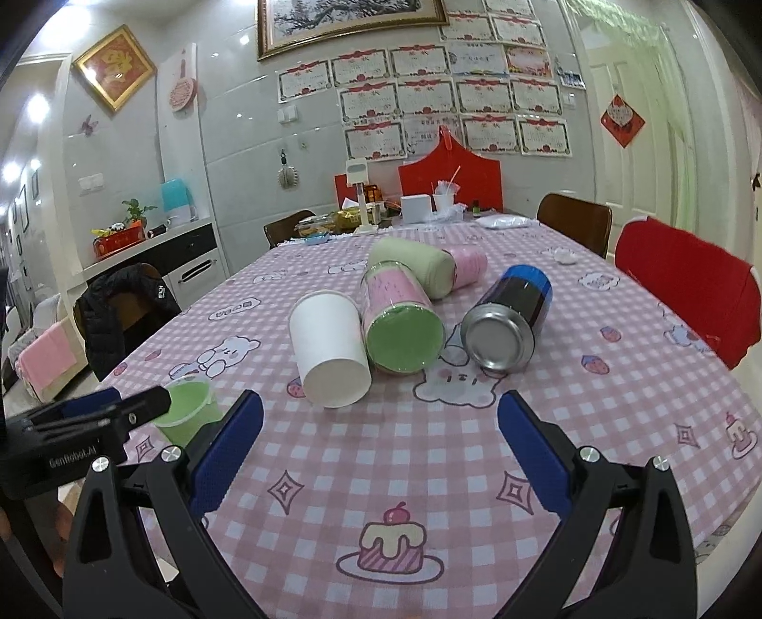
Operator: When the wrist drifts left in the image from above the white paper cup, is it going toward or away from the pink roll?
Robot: away from
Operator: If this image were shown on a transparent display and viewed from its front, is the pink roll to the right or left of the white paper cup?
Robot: right
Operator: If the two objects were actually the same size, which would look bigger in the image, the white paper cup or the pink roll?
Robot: the white paper cup
